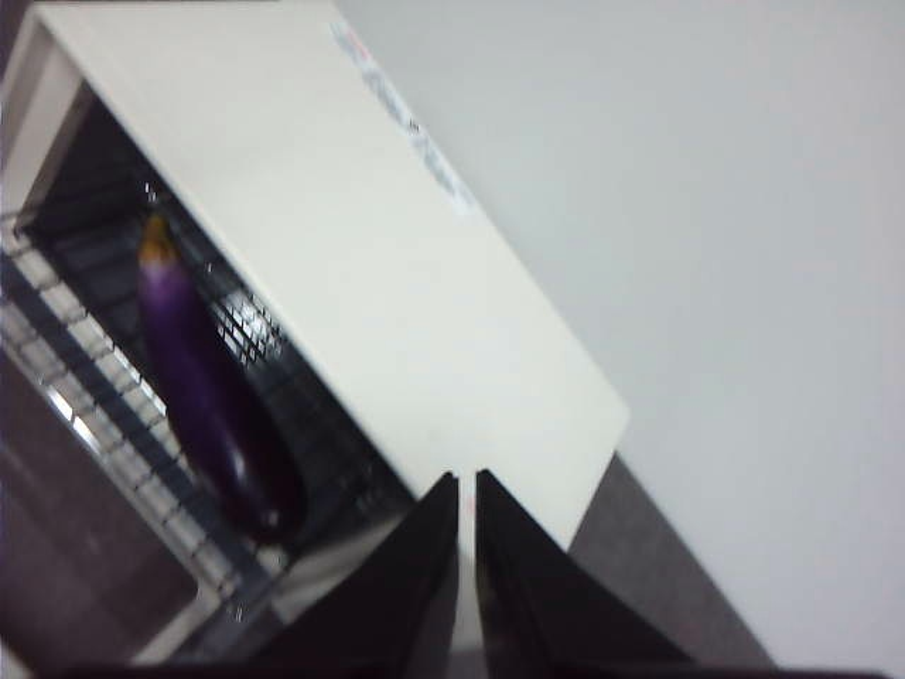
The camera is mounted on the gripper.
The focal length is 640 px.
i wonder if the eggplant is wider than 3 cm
yep
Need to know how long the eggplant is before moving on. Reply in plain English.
Tip to tip, the eggplant measures about 17.2 cm.
